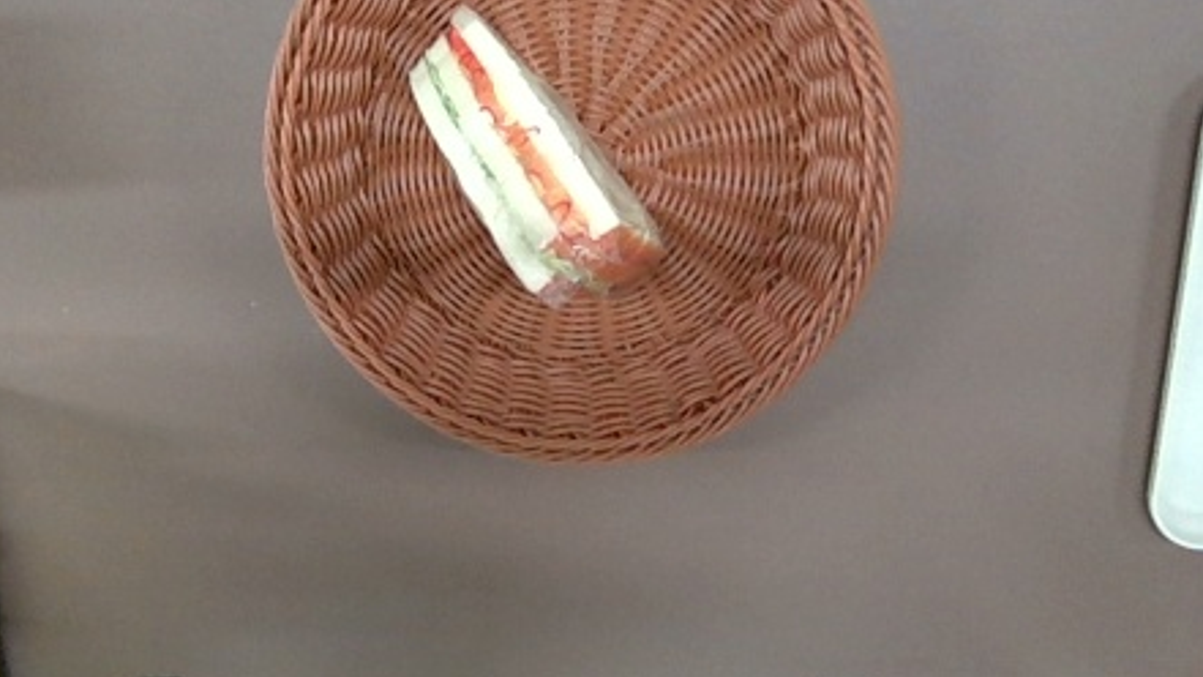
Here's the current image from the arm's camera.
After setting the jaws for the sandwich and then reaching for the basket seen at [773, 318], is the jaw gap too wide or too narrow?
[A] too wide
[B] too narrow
B

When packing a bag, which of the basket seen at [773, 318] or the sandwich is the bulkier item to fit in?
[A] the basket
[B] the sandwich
A

